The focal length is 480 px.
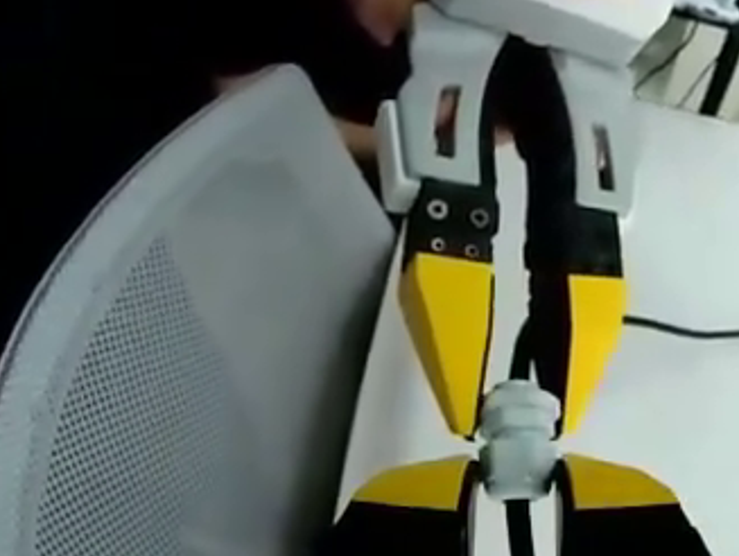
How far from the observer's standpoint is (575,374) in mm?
135

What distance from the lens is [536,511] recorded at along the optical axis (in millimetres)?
248

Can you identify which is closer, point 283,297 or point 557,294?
point 557,294

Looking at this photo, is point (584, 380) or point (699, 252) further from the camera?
point (699, 252)

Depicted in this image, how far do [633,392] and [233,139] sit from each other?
30.5 centimetres

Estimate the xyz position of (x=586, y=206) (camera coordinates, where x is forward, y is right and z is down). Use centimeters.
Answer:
(14.3, 7.0, -2.3)

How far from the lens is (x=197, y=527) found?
0.235 metres

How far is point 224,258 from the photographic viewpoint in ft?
0.905

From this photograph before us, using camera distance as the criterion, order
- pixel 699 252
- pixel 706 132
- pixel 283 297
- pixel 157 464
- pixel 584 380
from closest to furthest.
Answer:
pixel 584 380 → pixel 157 464 → pixel 283 297 → pixel 699 252 → pixel 706 132

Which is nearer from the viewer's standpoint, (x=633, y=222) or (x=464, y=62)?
(x=464, y=62)

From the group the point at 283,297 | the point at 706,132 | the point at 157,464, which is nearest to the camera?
the point at 157,464

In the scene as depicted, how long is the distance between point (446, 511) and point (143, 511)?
199mm

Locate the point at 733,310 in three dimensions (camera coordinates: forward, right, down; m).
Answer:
(0.308, 0.291, 0.035)

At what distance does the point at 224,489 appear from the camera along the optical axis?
0.256 m

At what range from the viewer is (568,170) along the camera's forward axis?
0.145 meters

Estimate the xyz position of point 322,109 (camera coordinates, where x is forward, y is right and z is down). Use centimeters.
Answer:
(31.9, -3.7, -11.5)

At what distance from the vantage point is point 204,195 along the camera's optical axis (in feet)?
0.855

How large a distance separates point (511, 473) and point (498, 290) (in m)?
0.250

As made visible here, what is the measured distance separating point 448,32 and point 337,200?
21.4 centimetres

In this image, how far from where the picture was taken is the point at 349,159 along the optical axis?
1.156ft

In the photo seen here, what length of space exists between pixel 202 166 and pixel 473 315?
190mm

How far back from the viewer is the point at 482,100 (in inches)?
5.57

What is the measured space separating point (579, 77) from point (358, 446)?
0.785 feet
